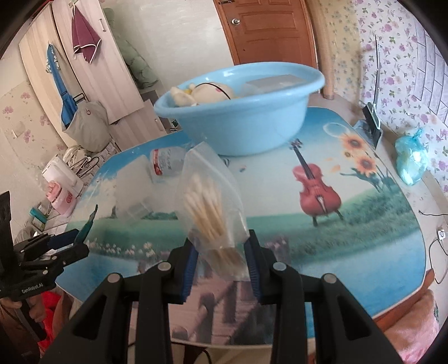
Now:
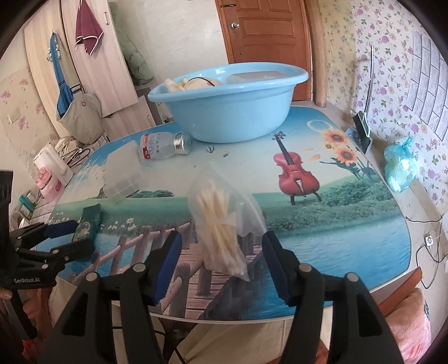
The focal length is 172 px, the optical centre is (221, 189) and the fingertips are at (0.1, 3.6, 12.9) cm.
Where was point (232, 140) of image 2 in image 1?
[248, 152]
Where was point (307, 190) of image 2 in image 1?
[328, 209]
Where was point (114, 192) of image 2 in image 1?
[127, 215]
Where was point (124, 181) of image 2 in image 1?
[137, 204]
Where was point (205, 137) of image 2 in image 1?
[219, 150]
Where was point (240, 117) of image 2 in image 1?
[256, 129]
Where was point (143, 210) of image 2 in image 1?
[160, 234]
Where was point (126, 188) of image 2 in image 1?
[139, 210]
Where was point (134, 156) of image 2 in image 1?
[145, 173]
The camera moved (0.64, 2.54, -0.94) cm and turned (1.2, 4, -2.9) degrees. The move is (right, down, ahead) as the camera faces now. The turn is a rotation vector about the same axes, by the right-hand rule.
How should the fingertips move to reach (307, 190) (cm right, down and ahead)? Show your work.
Match in image 1: (328, 209)
Lens distortion: too large to triangulate
Estimated depth ≈ 15.7 cm
Right of the camera ≈ 8.5 cm
Down from the camera ≈ 0.2 cm
Offset = (right, down, depth) − fingertips = (8.5, 0.2, 15.7) − (0.1, 3.6, 12.9) = (8.4, -3.4, 2.8) cm
Would closing now pinch that exact spot? no
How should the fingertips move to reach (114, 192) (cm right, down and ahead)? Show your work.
Match in image 1: (127, 215)
Lens distortion: too large to triangulate
Estimated depth ≈ 18.2 cm
Right of the camera ≈ -13.2 cm
Down from the camera ≈ 0.4 cm
Offset = (right, down, depth) − fingertips = (-13.2, 0.4, 18.2) − (0.1, 3.6, 12.9) = (-13.3, -3.2, 5.3) cm
Would closing now pinch that exact spot? no
